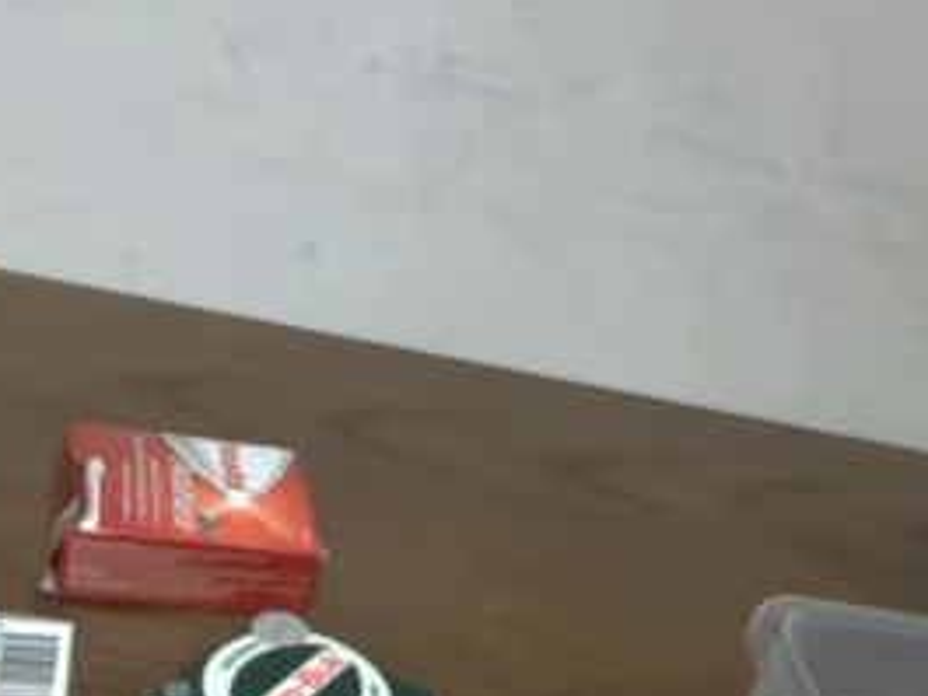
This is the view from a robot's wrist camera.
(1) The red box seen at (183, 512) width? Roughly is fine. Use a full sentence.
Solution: The width of the red box seen at (183, 512) is 9 cm.
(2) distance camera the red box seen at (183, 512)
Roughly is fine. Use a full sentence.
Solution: The distance between the camera and the red box seen at (183, 512) comes out to 38 cm.
